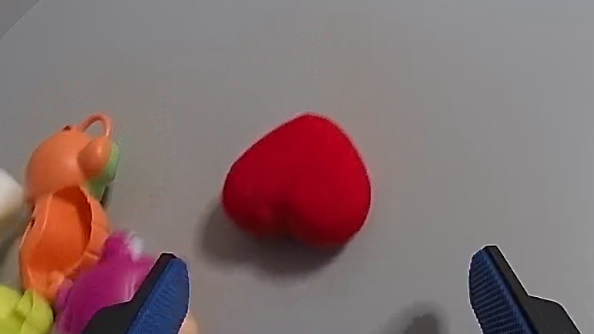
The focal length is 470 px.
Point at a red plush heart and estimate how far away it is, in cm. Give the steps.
Position in the image: (298, 184)
Edge pixels: (232, 165), (369, 190)
Size in pixels = √((369 − 232)² + (190 − 165)²) = 139 px
Real size ≈ 4.4 cm
Distance from the camera = focal length × real size ÷ size in pixels = 470 × 4.4 ÷ 139 = 14.9 cm
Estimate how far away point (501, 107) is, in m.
0.168
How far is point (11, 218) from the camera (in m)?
0.175
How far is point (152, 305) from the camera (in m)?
0.094
